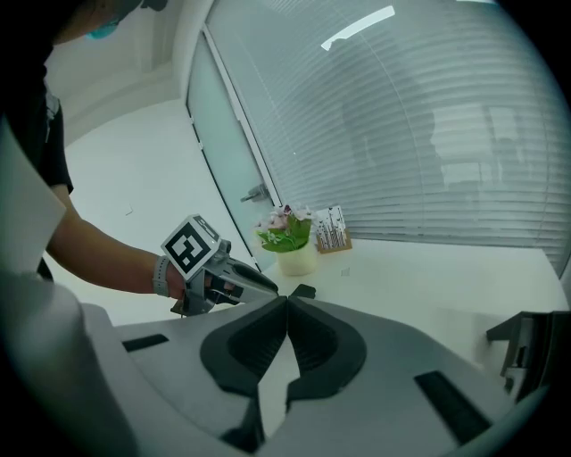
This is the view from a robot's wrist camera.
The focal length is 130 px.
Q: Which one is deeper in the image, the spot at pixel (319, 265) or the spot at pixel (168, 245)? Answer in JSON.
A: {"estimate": "spot at pixel (319, 265)"}
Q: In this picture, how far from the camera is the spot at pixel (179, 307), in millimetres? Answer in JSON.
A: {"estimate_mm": 182}
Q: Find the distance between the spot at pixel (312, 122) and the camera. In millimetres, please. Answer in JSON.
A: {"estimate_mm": 336}
